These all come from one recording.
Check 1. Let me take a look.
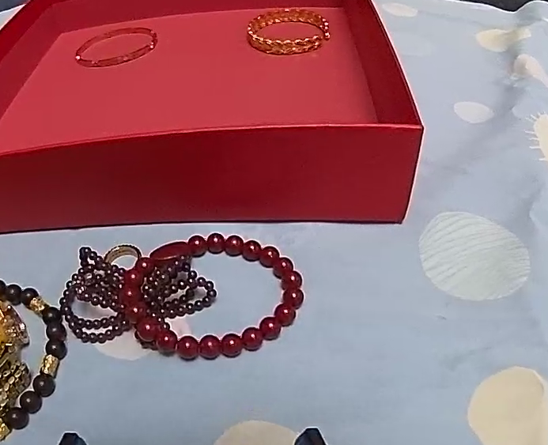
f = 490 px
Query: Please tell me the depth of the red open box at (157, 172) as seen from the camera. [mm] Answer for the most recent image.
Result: 189 millimetres
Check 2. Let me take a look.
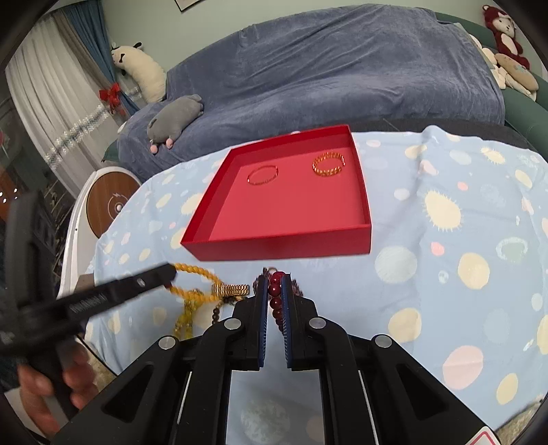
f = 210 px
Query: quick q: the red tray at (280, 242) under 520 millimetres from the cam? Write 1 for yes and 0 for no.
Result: 1
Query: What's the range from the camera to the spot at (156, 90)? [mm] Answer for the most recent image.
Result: 1304 millimetres
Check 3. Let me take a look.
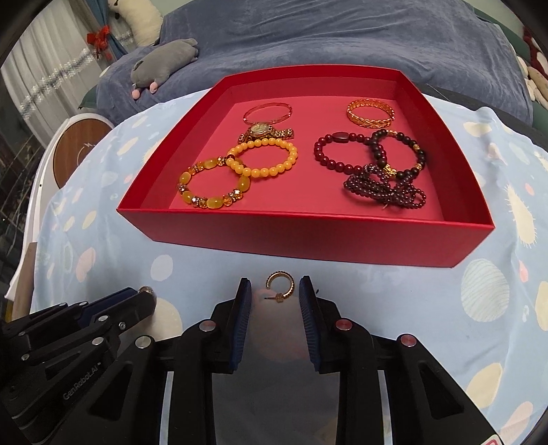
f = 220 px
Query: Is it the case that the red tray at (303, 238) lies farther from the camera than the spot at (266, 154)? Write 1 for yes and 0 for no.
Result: 0
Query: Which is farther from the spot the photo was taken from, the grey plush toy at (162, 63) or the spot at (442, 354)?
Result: the grey plush toy at (162, 63)
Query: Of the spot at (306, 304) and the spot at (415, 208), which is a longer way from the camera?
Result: the spot at (415, 208)
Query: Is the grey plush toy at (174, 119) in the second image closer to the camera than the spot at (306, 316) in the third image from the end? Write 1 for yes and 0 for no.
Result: 0
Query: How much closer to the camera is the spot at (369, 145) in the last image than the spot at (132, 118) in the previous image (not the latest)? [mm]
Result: 921 millimetres
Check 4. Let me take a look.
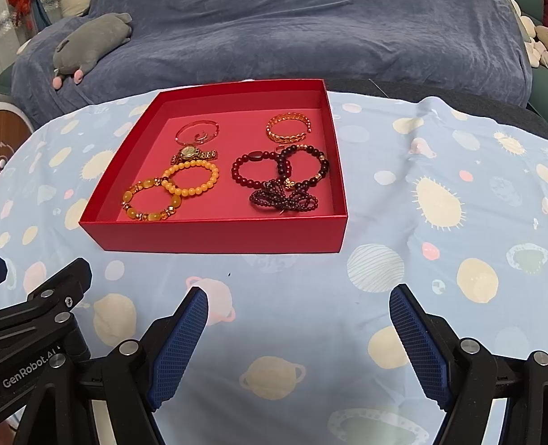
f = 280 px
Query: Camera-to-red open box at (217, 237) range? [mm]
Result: 221 millimetres
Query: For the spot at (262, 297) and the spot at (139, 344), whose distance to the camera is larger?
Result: the spot at (262, 297)
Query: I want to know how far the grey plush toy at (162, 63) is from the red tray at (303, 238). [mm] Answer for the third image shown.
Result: 1196 millimetres
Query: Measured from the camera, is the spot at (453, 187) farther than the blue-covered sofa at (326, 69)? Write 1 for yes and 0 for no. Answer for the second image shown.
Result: 0
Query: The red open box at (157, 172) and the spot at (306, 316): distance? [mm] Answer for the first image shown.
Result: 80 millimetres
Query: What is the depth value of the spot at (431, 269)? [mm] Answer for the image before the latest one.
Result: 110 millimetres
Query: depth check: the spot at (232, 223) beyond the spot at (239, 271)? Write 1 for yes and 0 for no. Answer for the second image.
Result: 1
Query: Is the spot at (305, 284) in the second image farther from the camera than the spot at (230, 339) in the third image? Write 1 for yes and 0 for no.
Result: 1
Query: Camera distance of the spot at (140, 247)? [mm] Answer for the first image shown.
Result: 204 millimetres
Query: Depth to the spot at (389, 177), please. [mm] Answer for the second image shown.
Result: 288 millimetres
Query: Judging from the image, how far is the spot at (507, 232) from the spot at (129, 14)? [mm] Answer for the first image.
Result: 324 millimetres
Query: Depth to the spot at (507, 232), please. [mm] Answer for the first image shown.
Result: 199 millimetres
